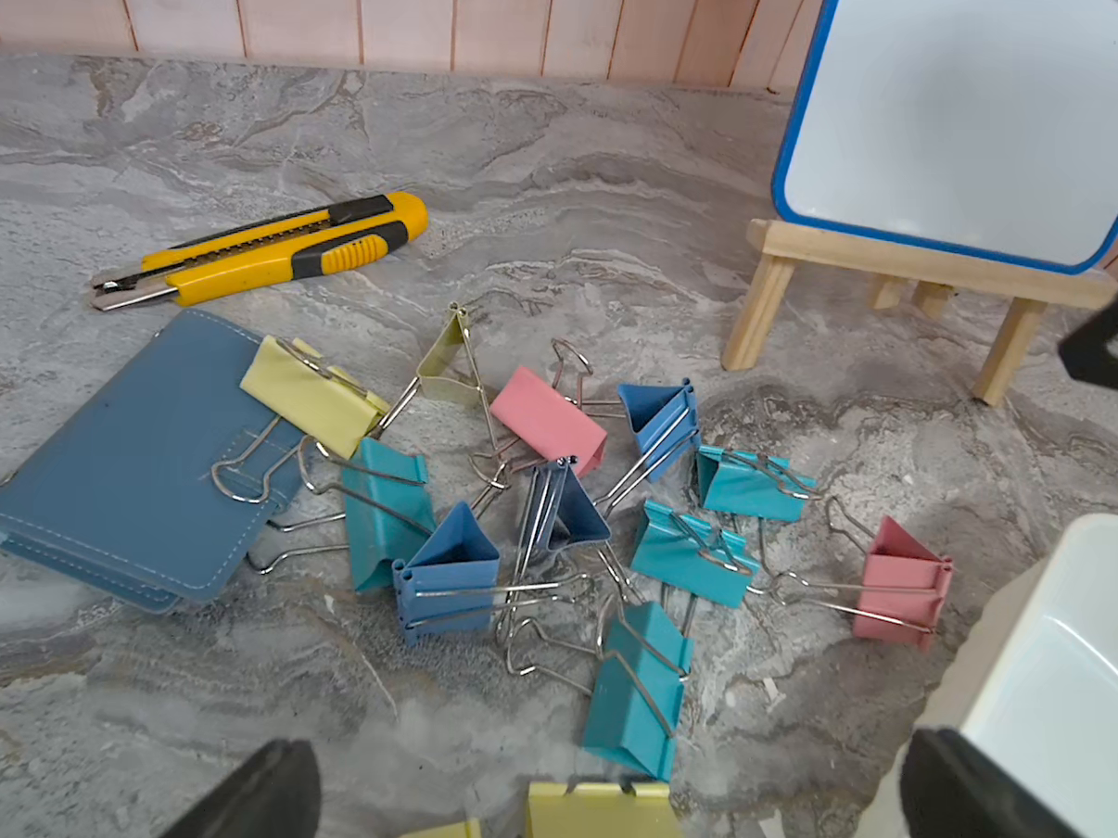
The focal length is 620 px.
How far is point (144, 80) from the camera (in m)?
0.36
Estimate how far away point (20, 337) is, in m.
0.26
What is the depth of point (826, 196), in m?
0.30
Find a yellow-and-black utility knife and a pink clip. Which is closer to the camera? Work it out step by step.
Yellow-and-black utility knife: at (321, 240), depth ~ 30.7 cm
Pink clip: at (530, 406), depth ~ 27.6 cm
Depths: 27.6 < 30.7
Closer: pink clip
